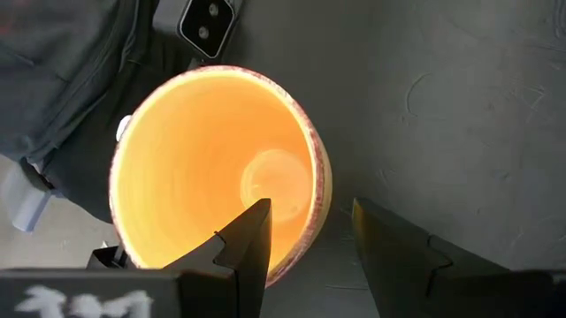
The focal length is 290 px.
(1) In the left-right direction, how far is the orange mug at <221, 147> from the fingers?
A) 0.044 m right B) 0.044 m left
Solution: B
(2) Please estimate how far the orange mug at <221, 147> lies ahead of the gripper tips along its pointing axis.
A) 0.225 m B) 0.026 m C) 0.109 m D) 0.053 m
Solution: D
(3) How far above or below the gripper's pointing line is the orange mug at <221, 147> in the wrist camera image?
Solution: 0.008 m up
